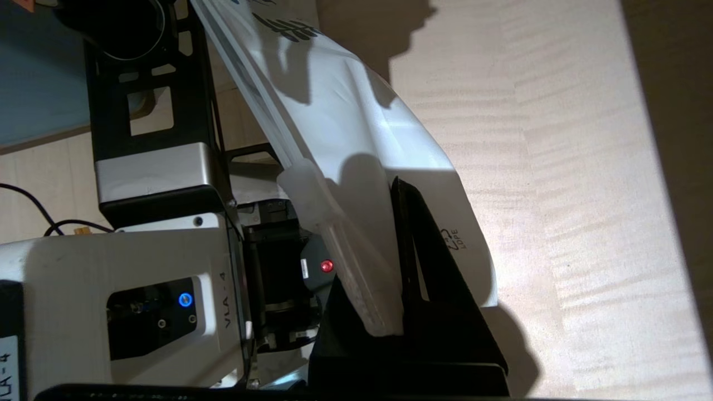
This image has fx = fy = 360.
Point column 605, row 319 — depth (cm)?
22.3 centimetres or so.
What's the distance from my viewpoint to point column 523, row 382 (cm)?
It's 22.6 centimetres away.
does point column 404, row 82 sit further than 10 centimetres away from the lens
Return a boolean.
true
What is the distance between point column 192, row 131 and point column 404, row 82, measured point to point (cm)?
The distance is about 28.1 centimetres.
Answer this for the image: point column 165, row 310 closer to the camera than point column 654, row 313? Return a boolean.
false
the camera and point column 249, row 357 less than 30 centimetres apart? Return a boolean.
false
